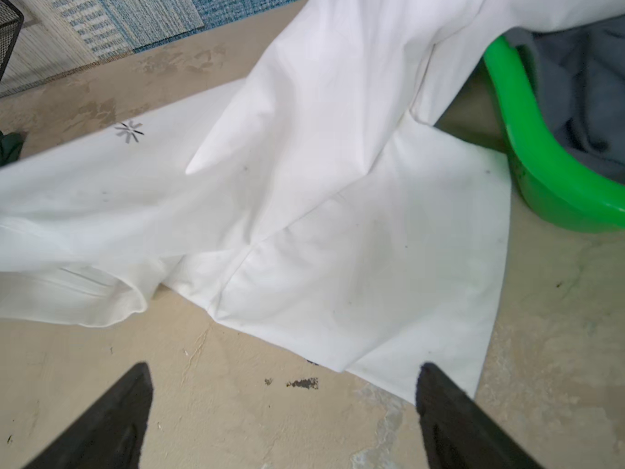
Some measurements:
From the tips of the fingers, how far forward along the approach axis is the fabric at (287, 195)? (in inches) 7.1 in.
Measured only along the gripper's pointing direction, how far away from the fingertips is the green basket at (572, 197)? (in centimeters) 7.0 cm.
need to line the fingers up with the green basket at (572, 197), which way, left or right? Right.
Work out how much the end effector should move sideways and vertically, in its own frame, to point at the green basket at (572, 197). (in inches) Right by 5.4 in, up by 1.1 in.
